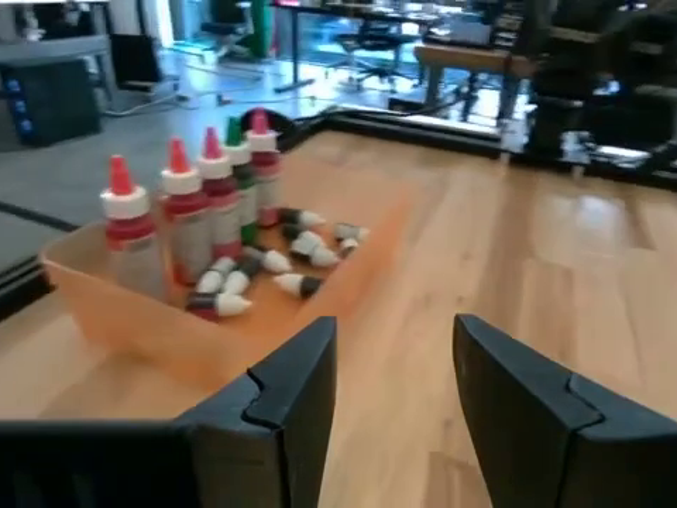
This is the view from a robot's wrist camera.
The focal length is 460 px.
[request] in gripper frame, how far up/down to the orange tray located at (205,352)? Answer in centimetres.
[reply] Down: 8.4cm
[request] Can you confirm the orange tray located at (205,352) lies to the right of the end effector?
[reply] No
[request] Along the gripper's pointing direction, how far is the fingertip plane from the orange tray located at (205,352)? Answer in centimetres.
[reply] 13.1cm
